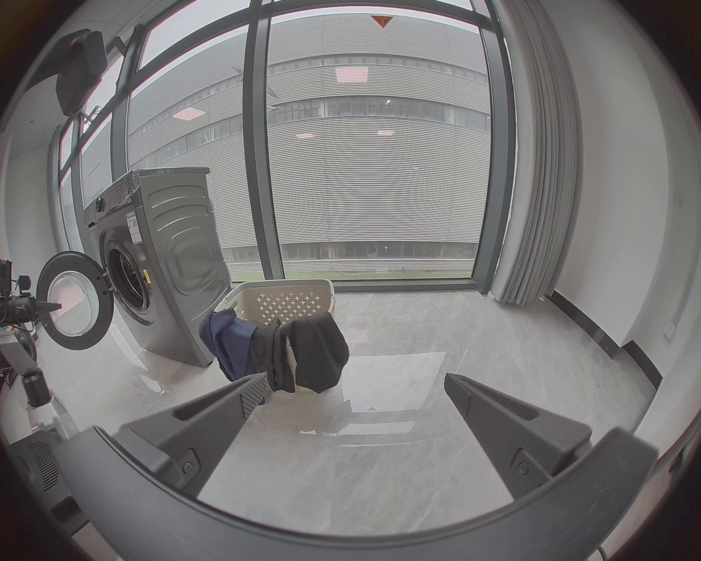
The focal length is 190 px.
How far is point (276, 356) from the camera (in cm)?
47.8
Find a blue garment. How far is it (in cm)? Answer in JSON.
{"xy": [225, 334], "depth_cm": 44.9}
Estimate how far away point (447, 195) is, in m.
1.081
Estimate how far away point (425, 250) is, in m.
1.266
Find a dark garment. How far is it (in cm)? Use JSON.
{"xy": [317, 342], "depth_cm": 47.2}
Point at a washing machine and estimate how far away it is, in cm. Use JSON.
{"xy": [188, 279], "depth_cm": 62.5}
